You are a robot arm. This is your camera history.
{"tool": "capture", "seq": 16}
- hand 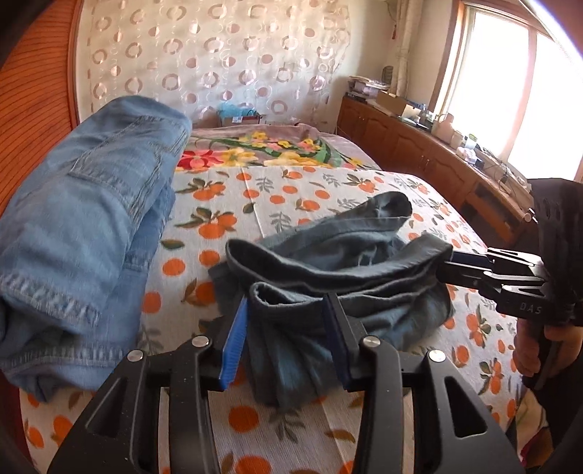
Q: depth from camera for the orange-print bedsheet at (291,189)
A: approx. 29.2cm
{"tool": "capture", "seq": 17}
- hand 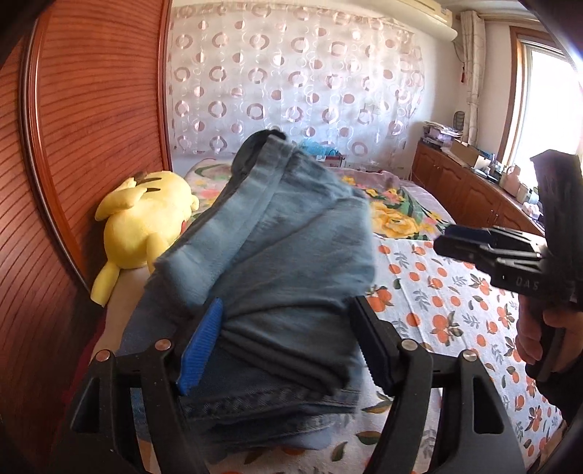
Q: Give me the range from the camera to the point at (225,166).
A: approx. 109.8cm
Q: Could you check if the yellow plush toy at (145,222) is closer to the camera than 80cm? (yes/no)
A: yes
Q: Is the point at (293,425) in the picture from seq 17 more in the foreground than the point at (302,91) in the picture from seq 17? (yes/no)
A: yes
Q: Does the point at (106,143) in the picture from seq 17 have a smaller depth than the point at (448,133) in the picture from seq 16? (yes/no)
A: yes
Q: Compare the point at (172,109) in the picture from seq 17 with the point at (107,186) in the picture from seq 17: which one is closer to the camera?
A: the point at (107,186) in the picture from seq 17
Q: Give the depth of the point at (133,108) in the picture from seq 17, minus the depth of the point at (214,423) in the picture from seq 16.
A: 45.0cm
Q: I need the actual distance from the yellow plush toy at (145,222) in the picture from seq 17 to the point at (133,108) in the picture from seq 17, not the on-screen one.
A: approx. 50.3cm
